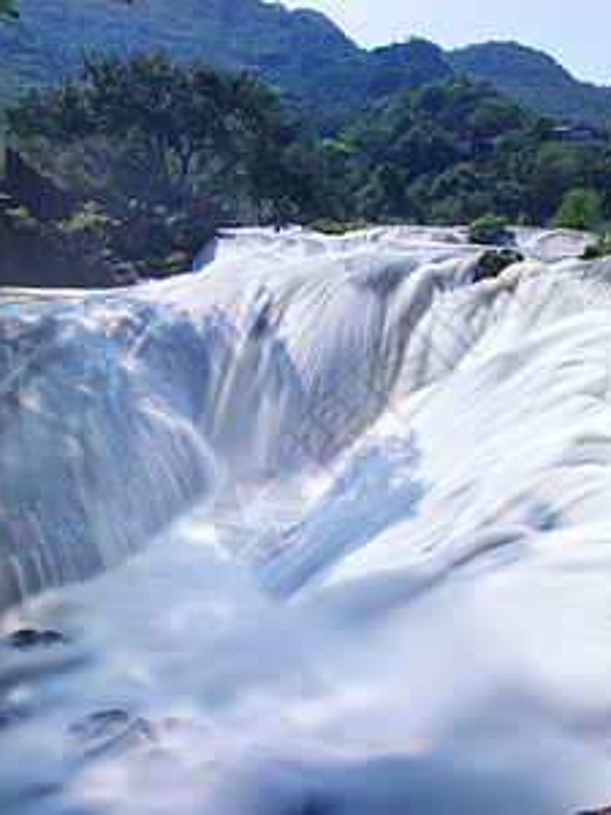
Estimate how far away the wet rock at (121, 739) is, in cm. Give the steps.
Edge pixels: (92, 756), (153, 725)
True size ≈ 32.6 cm
Size in the image = √((153 − 92)² + (756 − 725)²) = 68 px
Focal length ≈ 540 px
Distance from the camera = focal length × true size ÷ size in the image = 540 × 32.6 ÷ 68 = 258.9 cm
